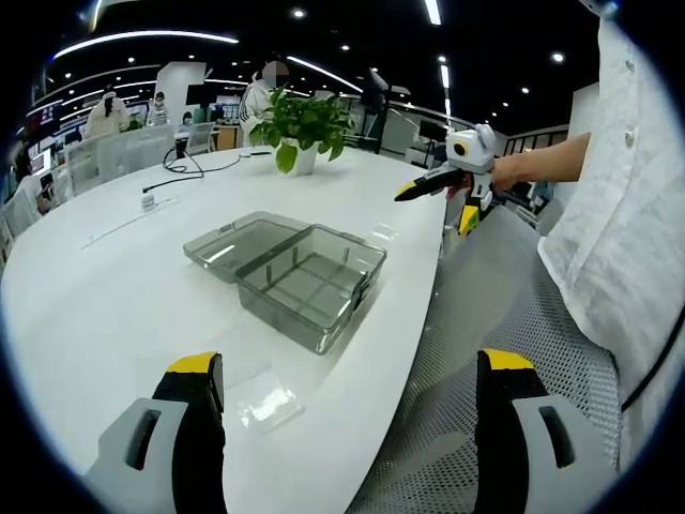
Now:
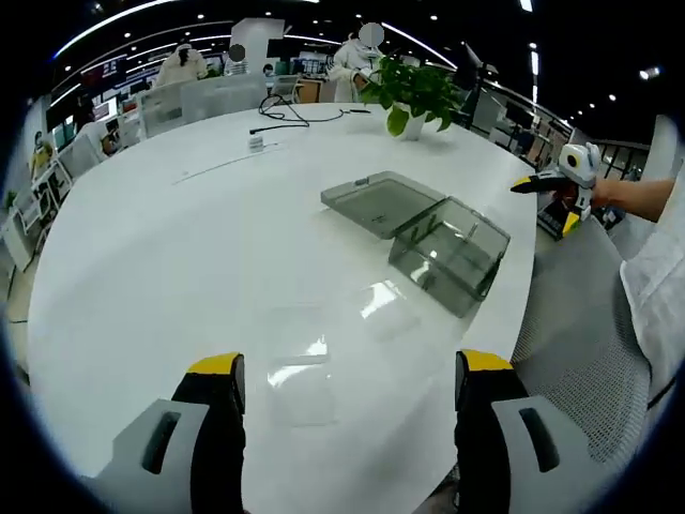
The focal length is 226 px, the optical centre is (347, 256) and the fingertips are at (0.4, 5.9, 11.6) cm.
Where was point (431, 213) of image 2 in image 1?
[291, 247]
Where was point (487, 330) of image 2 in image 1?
[363, 362]
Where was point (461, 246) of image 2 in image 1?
[334, 274]
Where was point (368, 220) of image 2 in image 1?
[220, 266]
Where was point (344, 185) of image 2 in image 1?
[207, 235]
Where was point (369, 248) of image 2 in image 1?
[225, 295]
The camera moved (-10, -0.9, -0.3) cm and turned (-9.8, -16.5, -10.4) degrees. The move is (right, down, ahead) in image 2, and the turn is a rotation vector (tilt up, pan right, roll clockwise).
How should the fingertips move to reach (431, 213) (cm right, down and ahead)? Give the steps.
Same point in image 1: (291, 247)
Lens distortion: too large to triangulate
Depth ≈ 29.7 cm
Right of the camera ≈ 11.8 cm
Down from the camera ≈ -5.9 cm
From the fingertips = (right, down, depth) − fingertips = (11.8, -5.9, 29.7) − (0.4, 5.9, 11.6) = (11.4, -11.8, 18.1) cm
Between the fingers? no
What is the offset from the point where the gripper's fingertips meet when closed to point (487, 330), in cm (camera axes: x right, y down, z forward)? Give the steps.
Same point in image 1: (363, 362)
Lens distortion: too large to triangulate
Depth ≈ 21.3 cm
Right of the camera ≈ 16.0 cm
Down from the camera ≈ 8.5 cm
From the fingertips = (right, down, depth) − fingertips = (16.0, 8.5, 21.3) − (0.4, 5.9, 11.6) = (15.6, 2.6, 9.7) cm
Between the fingers? no
